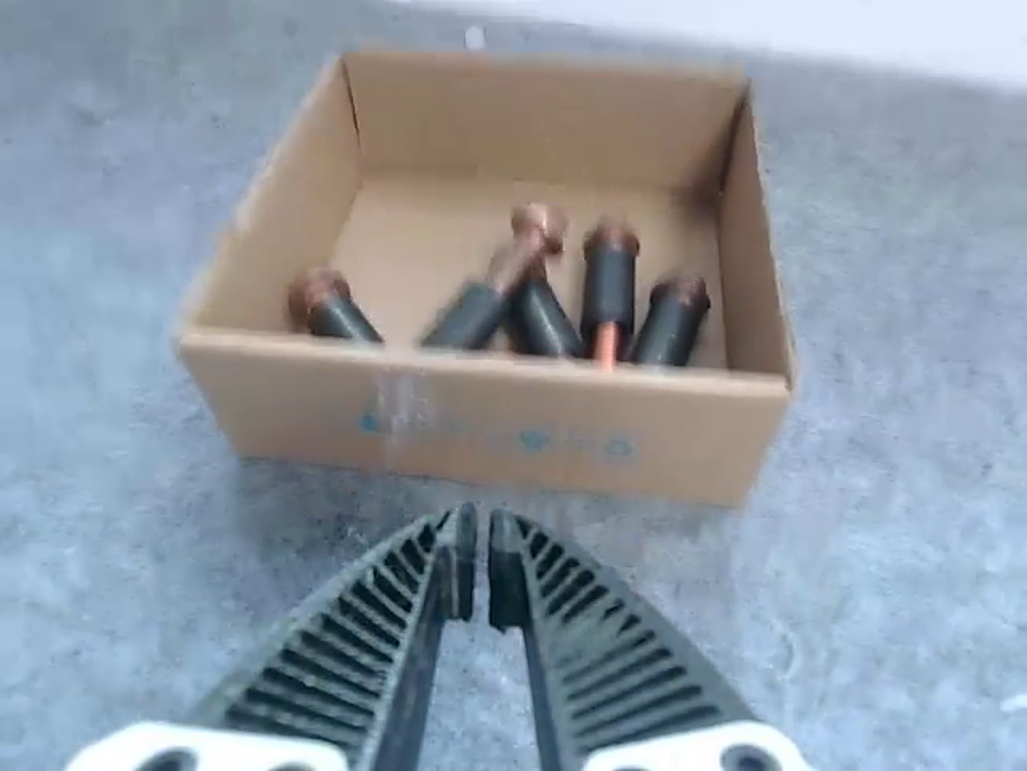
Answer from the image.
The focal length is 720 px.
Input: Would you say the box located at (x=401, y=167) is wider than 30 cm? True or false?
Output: False.
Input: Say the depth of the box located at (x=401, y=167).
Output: Roughly 30.3 cm from the viewpoint.
